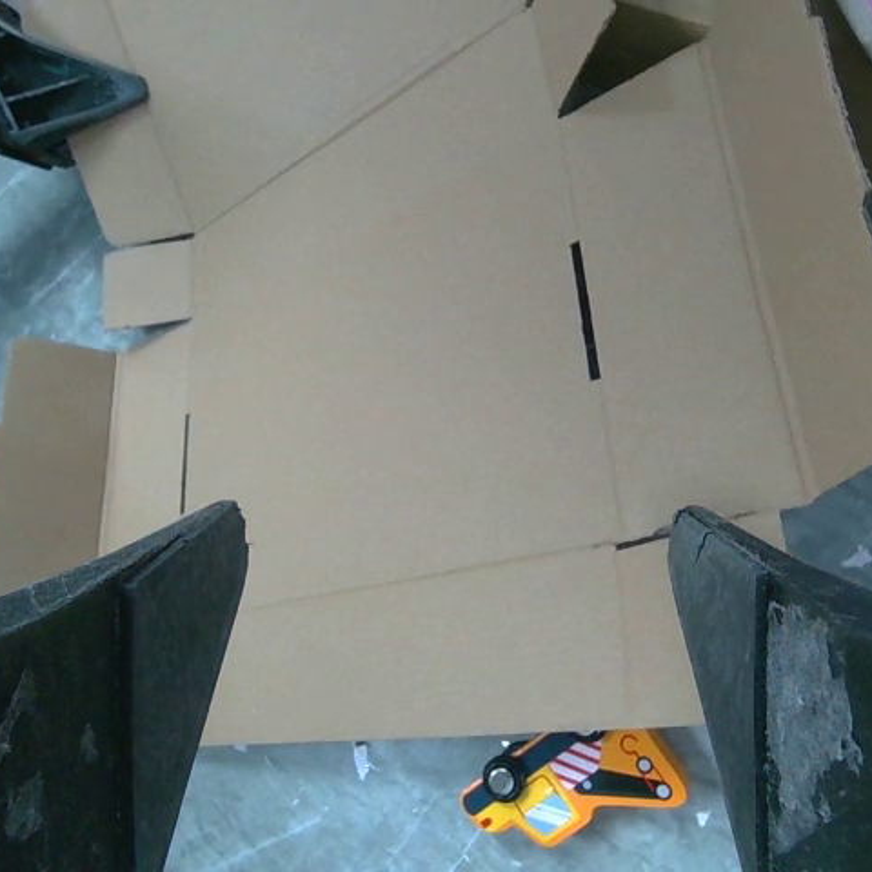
Query: Looking at this image, would you say the small orange toy sits to the right of the gripper?
Result: Yes.
Query: Gripper needs to line up with the box seen at (520, 295). Right or left?
Result: right
Query: can you tell me if the box seen at (520, 295) is down or up from the small orange toy in the picture?
Result: up
